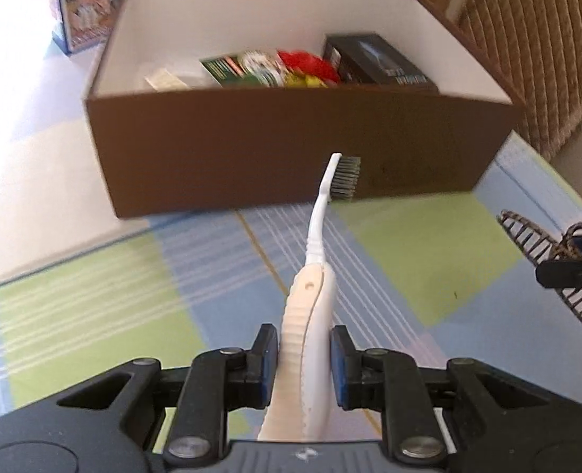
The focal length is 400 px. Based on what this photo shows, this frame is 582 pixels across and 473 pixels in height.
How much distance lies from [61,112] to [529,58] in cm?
92.2

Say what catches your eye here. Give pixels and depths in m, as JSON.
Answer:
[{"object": "white toothbrush", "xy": [314, 271], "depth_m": 0.169}, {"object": "brown box", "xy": [304, 160], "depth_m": 0.293}]

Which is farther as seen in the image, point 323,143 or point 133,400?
point 323,143

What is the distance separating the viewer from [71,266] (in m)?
0.274

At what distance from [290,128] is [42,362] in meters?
0.240

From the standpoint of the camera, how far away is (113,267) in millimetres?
280

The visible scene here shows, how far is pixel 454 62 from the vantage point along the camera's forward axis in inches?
14.58

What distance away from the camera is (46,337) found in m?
0.239

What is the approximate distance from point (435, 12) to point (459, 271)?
0.298 meters

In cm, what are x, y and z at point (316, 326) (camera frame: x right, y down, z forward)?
(0.9, 3.3, 14.5)

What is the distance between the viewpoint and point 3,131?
34.6 cm

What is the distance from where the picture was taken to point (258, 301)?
281mm

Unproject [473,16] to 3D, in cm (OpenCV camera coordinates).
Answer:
(45.1, -55.3, 80.0)

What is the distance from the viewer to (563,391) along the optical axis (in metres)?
0.253

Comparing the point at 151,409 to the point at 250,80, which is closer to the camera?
the point at 151,409

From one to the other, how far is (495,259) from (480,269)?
0.023 m

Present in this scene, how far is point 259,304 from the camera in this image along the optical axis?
0.918 feet

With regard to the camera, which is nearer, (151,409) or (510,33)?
(151,409)
